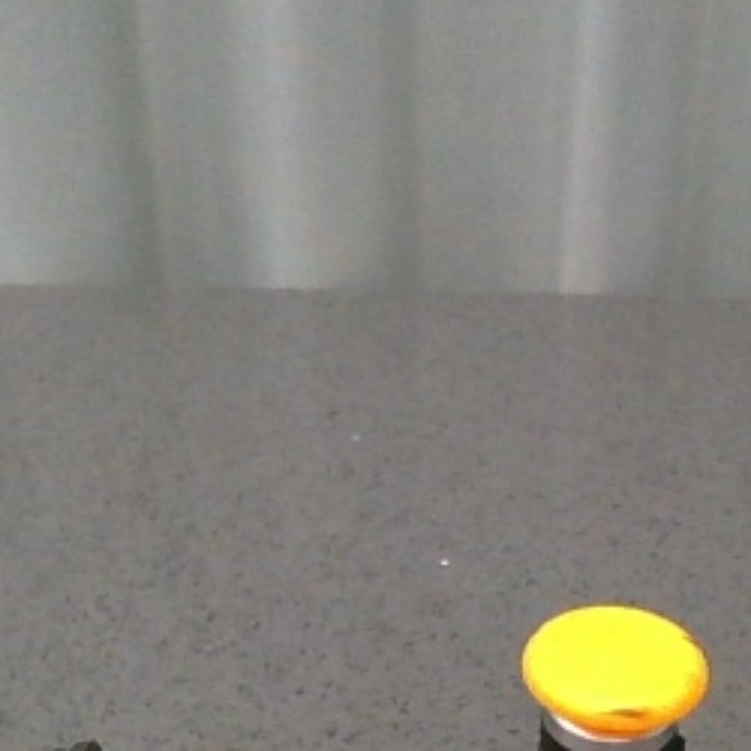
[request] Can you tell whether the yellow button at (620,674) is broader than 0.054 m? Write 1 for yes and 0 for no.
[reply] 0
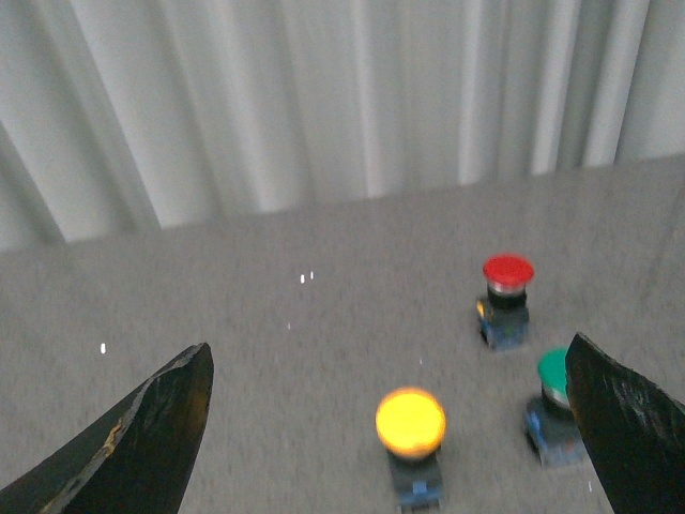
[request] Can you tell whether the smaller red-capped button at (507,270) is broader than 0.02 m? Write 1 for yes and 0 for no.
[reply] 1
